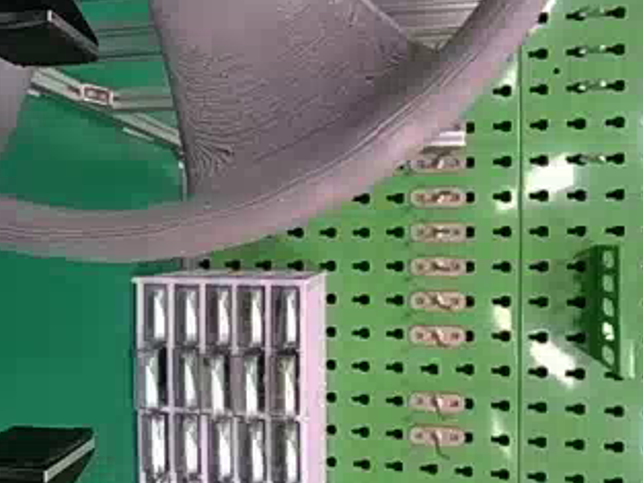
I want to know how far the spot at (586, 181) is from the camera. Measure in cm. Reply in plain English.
Measured from the camera, the spot at (586, 181) is 60.9 cm away.

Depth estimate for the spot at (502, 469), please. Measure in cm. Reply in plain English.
In this image, the depth of the spot at (502, 469) is roughly 62.2 cm.

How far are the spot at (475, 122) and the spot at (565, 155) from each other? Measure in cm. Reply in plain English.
The distance of the spot at (475, 122) from the spot at (565, 155) is about 13.1 cm.

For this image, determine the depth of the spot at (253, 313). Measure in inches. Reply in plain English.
The estimated depth of the spot at (253, 313) from the camera is 20.5 in.

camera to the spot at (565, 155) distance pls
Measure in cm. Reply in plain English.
The distance between the lens and the spot at (565, 155) is 61.2 cm.

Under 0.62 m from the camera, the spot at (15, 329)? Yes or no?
Yes

